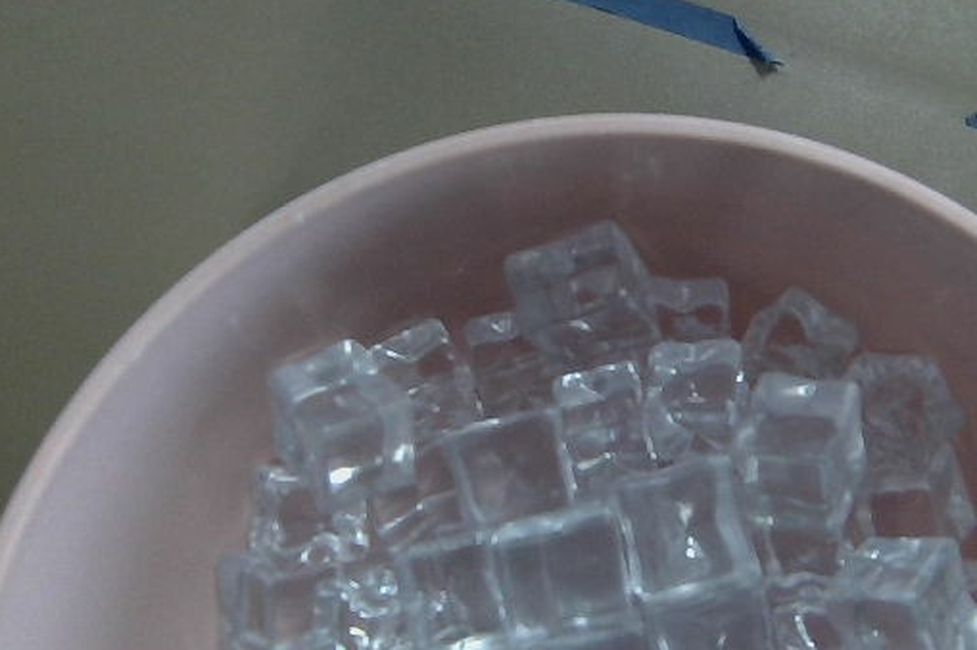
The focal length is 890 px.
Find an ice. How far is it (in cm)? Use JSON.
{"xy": [793, 338], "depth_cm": 18.6}
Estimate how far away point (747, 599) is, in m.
0.166
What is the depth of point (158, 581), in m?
0.162
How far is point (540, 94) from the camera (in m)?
0.248
